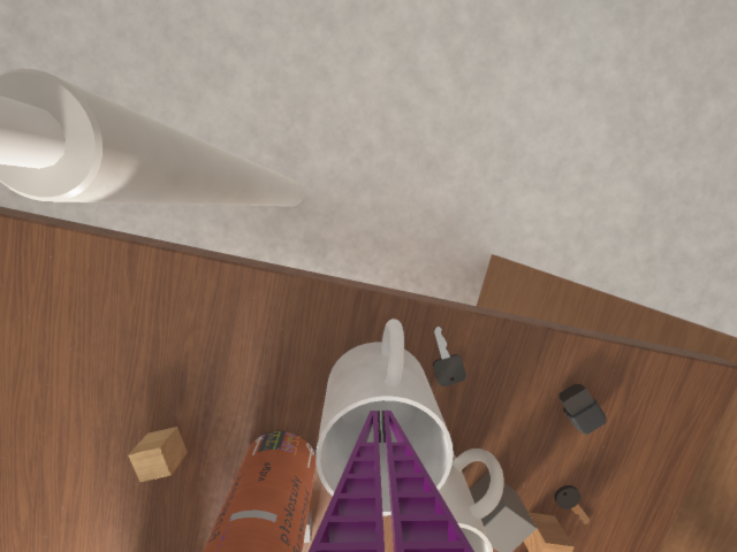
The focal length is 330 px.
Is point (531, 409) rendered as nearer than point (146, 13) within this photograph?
Yes

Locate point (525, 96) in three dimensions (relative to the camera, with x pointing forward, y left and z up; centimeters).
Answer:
(111.1, -52.7, 60.4)

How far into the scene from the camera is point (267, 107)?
109.3cm

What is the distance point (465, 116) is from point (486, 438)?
1080 millimetres

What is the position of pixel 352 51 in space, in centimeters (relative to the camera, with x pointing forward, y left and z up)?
(106.7, 5.0, 72.5)

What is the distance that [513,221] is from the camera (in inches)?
47.05

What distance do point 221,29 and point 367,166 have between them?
616mm

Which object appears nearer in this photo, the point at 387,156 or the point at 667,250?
the point at 387,156

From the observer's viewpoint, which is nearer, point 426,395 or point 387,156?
point 426,395

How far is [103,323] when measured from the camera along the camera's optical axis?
285mm

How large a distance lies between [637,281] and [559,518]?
4.103 feet

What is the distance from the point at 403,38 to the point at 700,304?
1479 millimetres

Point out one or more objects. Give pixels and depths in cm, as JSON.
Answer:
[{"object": "plug", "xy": [582, 408], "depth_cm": 30.1}, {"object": "cube", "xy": [504, 518], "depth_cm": 29.2}, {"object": "key", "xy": [447, 363], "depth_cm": 30.0}, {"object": "mug", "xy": [370, 384], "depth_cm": 22.7}, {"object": "can", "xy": [267, 498], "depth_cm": 23.7}, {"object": "block", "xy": [158, 454], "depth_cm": 28.1}]

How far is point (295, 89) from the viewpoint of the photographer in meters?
1.08

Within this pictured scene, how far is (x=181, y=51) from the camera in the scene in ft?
3.45

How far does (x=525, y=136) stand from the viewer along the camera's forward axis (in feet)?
3.73

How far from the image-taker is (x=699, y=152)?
1167 mm

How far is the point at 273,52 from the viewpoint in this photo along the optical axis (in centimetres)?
106.0
